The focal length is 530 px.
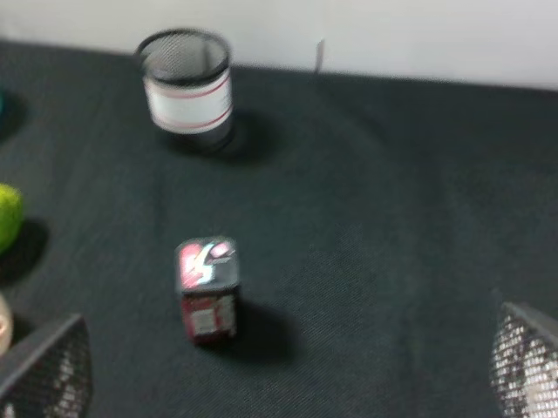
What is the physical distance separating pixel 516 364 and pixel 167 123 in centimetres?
45.4

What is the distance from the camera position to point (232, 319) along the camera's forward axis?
379 mm

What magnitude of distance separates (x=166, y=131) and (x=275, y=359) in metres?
0.26

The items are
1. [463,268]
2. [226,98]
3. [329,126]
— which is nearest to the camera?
[463,268]

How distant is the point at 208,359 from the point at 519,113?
17.56 inches

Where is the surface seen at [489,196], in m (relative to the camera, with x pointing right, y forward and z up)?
(0.203, 0.520, 0.013)

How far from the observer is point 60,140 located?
55.4cm

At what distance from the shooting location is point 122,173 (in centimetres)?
52.4

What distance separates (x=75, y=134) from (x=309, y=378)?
1.166 feet

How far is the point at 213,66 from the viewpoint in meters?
0.54

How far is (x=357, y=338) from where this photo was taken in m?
0.41

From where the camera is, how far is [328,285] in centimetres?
44.4

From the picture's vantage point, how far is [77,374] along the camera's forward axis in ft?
0.37

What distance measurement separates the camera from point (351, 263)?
46.0 centimetres

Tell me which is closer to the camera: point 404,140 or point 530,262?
point 530,262

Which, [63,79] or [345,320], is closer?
[345,320]

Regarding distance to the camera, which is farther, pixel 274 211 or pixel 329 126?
pixel 329 126

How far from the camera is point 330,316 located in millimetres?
424

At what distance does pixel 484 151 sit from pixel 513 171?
37 mm

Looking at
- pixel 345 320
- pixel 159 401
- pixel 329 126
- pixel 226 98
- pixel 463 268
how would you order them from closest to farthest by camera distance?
pixel 159 401 → pixel 345 320 → pixel 463 268 → pixel 226 98 → pixel 329 126

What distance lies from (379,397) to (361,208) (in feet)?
0.60

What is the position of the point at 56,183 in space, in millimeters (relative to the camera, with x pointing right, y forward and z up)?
(-216, 514, 25)

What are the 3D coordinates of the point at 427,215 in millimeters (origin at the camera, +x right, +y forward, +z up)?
(138, 500, -6)
